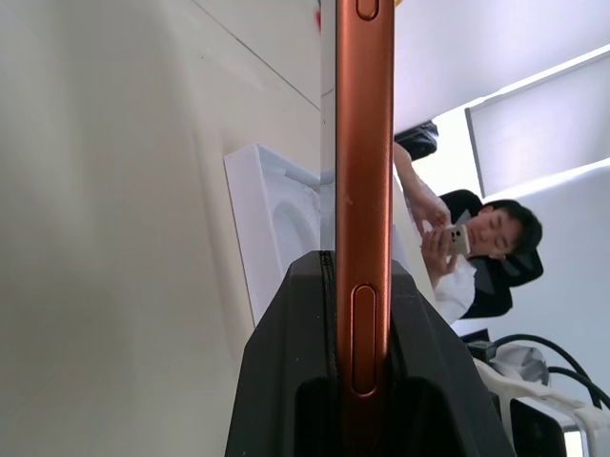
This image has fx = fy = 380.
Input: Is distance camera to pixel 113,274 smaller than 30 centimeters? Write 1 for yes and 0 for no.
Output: 1
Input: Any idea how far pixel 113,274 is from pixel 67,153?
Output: 4.2 centimeters
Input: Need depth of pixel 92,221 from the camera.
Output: 12.2 centimeters
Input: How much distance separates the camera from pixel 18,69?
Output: 11.5 centimeters
